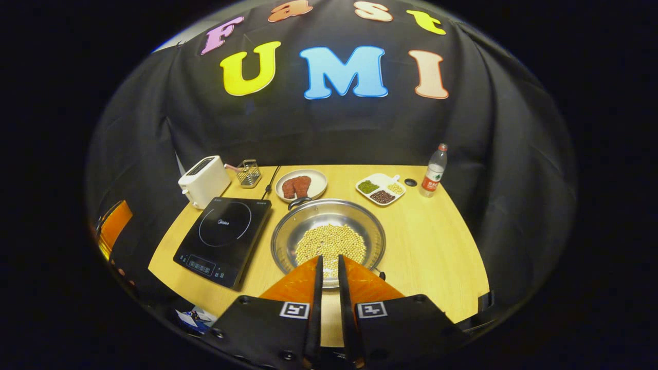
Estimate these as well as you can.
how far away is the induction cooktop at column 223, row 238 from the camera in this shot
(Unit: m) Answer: Approximately 0.376 m.
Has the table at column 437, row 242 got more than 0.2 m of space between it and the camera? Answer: yes
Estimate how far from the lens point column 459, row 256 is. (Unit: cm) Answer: It's about 31.9 cm away.
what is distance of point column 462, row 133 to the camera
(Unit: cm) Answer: 56.6 cm from the camera.
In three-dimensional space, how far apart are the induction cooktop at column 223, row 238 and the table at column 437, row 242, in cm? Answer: 61.1 cm or so.
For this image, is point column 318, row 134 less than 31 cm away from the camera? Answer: no
